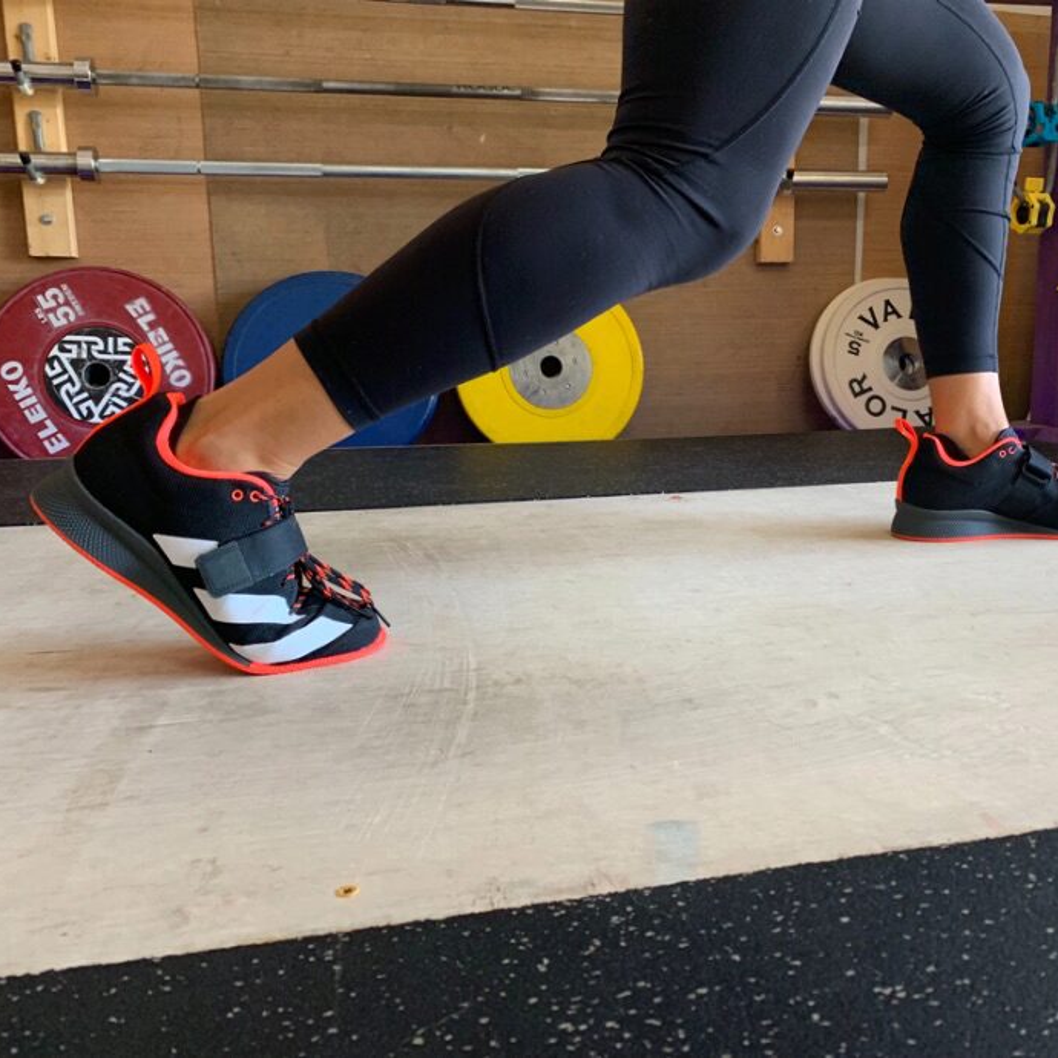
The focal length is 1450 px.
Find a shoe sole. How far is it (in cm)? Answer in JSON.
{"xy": [147, 571], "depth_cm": 98.9}
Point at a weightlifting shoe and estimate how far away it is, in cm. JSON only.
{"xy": [204, 542], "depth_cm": 96.4}
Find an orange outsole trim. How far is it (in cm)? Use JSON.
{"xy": [198, 638], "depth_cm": 100.6}
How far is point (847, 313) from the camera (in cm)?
281.4
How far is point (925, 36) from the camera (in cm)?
118.8
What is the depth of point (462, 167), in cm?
255.8
